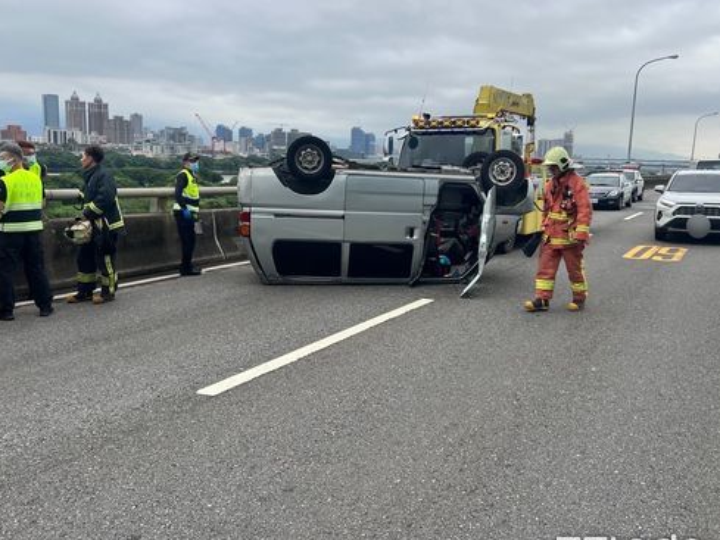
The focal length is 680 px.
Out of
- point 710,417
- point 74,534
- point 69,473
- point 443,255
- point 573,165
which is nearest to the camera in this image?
point 74,534

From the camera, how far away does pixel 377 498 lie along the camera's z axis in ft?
10.7

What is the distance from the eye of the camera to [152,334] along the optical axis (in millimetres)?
6304

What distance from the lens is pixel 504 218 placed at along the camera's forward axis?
32.2ft

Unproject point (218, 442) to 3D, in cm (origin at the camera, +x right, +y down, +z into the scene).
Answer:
(-79, 97, 389)

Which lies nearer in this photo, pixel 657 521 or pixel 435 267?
pixel 657 521

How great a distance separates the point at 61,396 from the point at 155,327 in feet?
6.51

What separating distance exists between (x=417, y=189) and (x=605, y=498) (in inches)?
223

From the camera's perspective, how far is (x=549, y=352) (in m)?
5.75

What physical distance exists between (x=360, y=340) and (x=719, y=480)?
3214 mm

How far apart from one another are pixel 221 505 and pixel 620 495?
1896 millimetres

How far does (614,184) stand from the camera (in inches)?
1018

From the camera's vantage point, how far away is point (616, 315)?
722cm

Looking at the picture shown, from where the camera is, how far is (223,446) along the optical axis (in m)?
3.83

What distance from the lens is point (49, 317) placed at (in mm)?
7147

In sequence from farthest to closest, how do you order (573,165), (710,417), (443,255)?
(443,255) → (573,165) → (710,417)

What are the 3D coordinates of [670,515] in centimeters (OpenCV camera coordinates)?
(142, 112, 309)

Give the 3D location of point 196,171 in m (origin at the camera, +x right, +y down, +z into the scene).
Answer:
(-2.40, -1.45, 10.04)

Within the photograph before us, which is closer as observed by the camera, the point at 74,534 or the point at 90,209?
the point at 74,534

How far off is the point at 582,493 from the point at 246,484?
1.63m

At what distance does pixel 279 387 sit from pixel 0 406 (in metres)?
1.77

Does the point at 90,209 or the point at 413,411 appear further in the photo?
the point at 90,209

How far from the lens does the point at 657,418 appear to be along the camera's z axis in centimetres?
424
